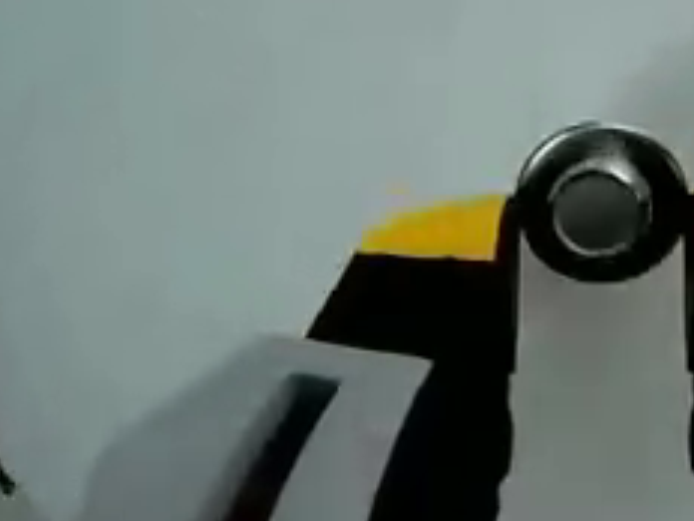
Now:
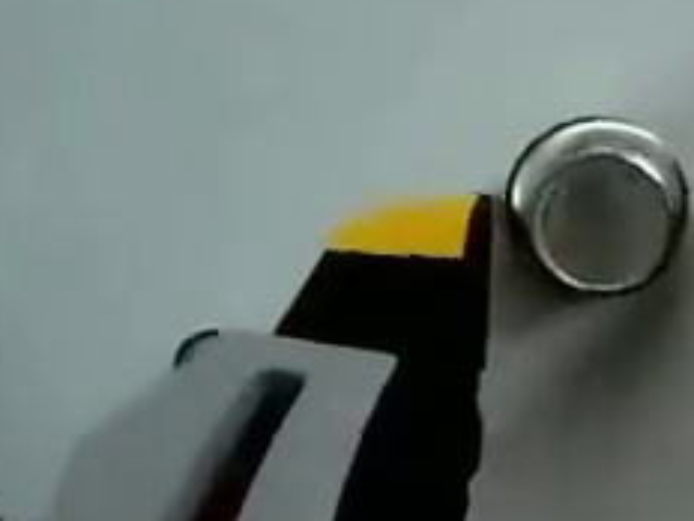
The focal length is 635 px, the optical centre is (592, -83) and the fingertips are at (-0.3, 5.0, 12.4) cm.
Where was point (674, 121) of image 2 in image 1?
[654, 120]
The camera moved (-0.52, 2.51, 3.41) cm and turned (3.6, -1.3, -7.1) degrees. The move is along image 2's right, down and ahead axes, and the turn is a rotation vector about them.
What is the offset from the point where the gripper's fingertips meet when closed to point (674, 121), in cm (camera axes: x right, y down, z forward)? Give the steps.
In image 1: (654, 120)
Lens distortion: small
Without the rotation = (654, 120) rotated by (-3.6, 1.3, 7.1) degrees = (641, 173)
Shift in y = 173 − 121 = 52 px
Pixels from centre = 173 − (-83) = 256 px
Depth = (focal length × move down − pixels from centre × move ahead) ÷ shift = (635 × 2.51 − 256 × 3.41) ÷ 52 = (1593.85 − 872.96) ÷ 52 = 720.89 ÷ 52 = 13.9 cm
Right of the camera ≈ 1.9 cm
Down from the camera ≈ 4.6 cm
Offset = (right, down, depth) − fingertips = (1.9, 4.6, 13.9) − (-0.3, 5.0, 12.4) = (2.2, -0.4, 1.5) cm
Between the fingers? maybe
